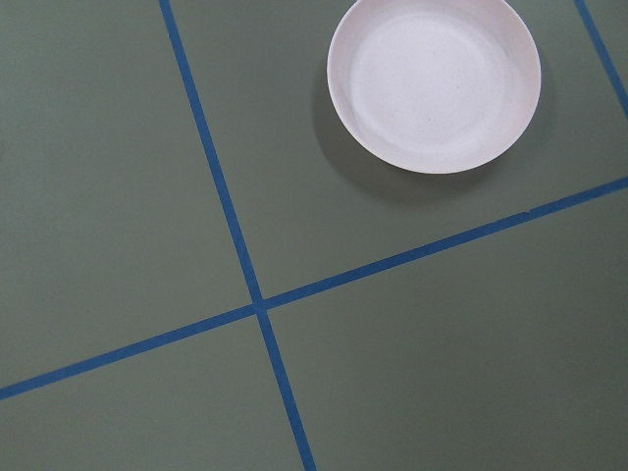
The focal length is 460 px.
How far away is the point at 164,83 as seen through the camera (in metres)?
0.458

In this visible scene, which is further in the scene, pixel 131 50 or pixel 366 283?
pixel 131 50

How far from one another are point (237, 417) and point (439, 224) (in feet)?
0.853

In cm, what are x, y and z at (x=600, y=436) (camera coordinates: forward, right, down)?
(41.0, 25.9, 18.0)

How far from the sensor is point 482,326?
424 millimetres

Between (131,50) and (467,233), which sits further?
(131,50)

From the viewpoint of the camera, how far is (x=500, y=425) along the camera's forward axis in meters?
0.412

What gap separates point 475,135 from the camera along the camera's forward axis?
443mm

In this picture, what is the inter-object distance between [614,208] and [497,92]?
158 mm

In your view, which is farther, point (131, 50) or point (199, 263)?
point (131, 50)

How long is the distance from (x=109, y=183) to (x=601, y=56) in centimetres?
50.6

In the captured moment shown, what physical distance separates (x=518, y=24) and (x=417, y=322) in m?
0.301

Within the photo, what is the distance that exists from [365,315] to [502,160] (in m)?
0.202

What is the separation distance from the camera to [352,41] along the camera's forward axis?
448 millimetres

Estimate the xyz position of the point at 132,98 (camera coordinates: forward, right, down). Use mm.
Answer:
(456, -181, -139)

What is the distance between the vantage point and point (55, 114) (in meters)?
0.455

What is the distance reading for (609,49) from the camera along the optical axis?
1.499 feet

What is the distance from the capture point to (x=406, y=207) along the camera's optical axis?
43.9cm

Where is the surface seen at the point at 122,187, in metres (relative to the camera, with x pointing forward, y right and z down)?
(0.445, -0.187, -0.048)

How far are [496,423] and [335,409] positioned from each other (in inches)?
5.76

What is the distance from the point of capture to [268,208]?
0.440 metres
